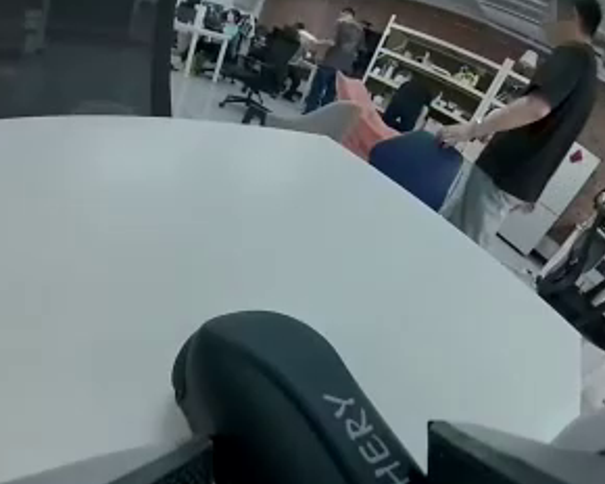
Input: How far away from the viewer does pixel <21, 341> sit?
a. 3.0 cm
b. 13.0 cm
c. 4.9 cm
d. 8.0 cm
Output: b
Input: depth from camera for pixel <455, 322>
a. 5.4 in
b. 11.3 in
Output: b
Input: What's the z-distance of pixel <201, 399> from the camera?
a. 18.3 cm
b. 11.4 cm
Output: b
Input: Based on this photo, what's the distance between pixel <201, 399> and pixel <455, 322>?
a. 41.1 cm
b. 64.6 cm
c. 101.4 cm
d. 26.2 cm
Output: d
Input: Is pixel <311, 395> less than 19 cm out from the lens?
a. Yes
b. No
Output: a
